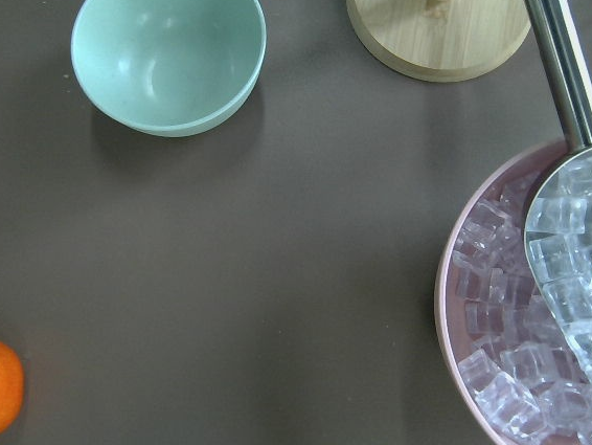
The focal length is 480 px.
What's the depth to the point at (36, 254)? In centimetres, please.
The depth at the point at (36, 254) is 36.2 centimetres.
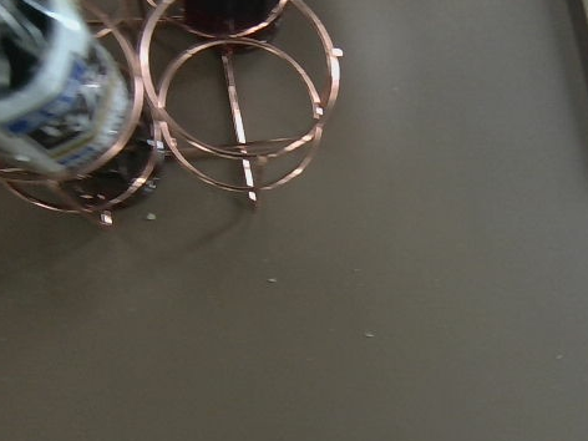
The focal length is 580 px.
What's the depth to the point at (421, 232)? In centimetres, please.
The depth at the point at (421, 232) is 37.9 centimetres.
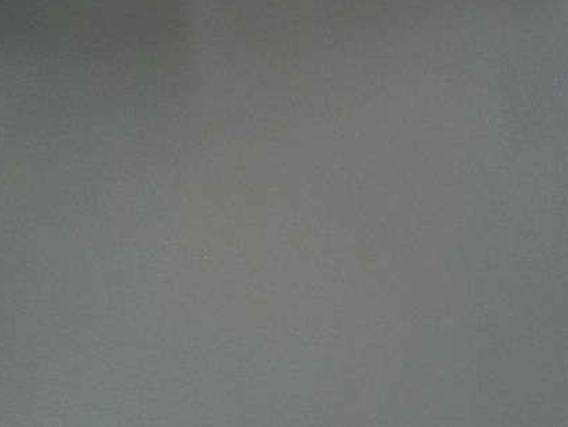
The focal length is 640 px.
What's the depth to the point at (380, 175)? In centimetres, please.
The depth at the point at (380, 175) is 33.3 centimetres.
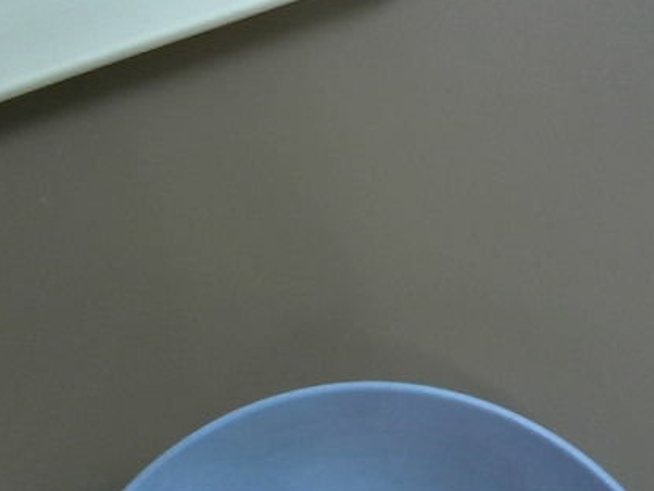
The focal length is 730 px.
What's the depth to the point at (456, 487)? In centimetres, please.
The depth at the point at (456, 487) is 25.0 centimetres.
